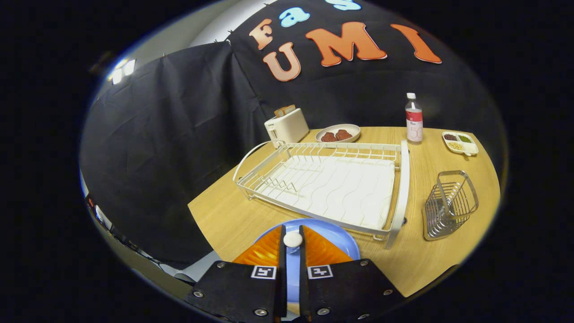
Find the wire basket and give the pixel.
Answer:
(450, 205)

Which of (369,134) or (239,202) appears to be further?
(369,134)

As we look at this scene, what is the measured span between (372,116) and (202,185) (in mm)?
1126

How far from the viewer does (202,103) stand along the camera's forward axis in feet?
2.509

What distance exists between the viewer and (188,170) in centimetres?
79.5

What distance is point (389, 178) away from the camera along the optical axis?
276 millimetres

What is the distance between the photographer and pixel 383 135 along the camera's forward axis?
475 mm

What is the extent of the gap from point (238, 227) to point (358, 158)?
0.391 m

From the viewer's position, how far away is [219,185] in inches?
23.57

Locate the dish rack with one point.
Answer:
(403, 179)

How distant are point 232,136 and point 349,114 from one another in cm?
76.9

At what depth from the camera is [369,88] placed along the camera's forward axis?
1.658 ft

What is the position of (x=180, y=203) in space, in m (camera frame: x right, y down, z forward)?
(-0.764, 0.284, 0.765)

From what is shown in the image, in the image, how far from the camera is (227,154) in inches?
37.64

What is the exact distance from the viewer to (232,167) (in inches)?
39.04

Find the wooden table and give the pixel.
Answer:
(448, 251)

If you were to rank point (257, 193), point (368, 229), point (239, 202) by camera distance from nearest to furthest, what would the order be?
point (368, 229), point (257, 193), point (239, 202)

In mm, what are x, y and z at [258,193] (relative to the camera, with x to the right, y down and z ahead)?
(-81, 73, 346)

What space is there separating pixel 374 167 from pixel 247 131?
89.3 centimetres

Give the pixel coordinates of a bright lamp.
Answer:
(118,73)

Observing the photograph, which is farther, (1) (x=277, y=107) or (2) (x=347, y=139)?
(1) (x=277, y=107)
